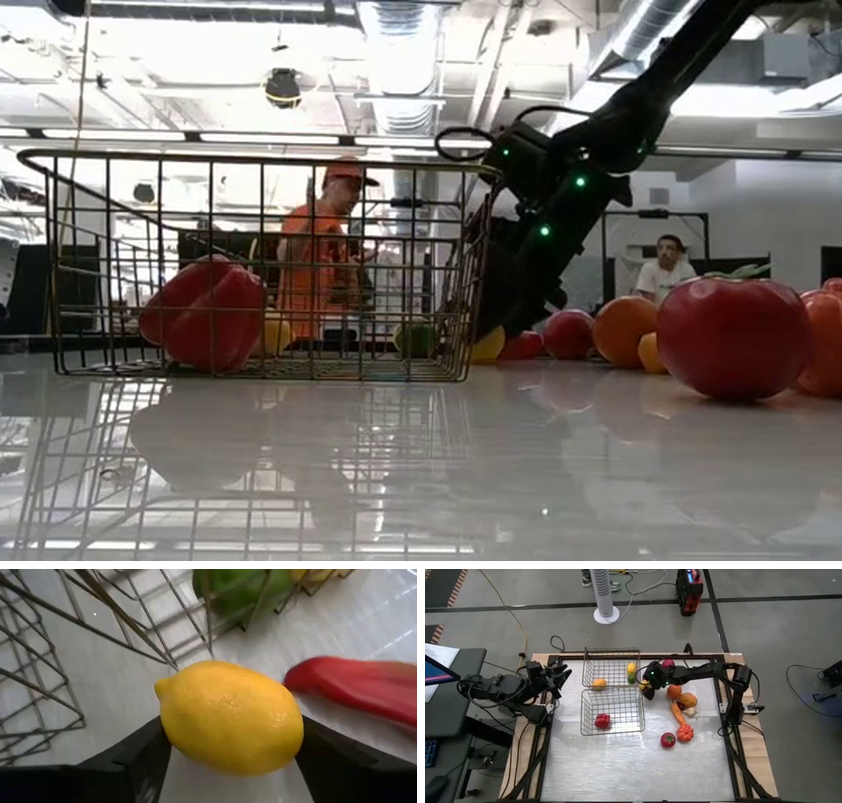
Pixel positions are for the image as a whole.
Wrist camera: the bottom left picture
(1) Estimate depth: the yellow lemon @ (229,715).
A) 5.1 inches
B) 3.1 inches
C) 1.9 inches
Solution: B) 3.1 inches
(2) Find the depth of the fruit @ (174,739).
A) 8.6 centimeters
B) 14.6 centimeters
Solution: A) 8.6 centimeters
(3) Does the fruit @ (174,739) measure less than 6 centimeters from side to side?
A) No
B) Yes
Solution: B) Yes
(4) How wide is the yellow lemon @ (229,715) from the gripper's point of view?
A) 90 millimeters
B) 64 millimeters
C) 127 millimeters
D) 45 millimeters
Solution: D) 45 millimeters
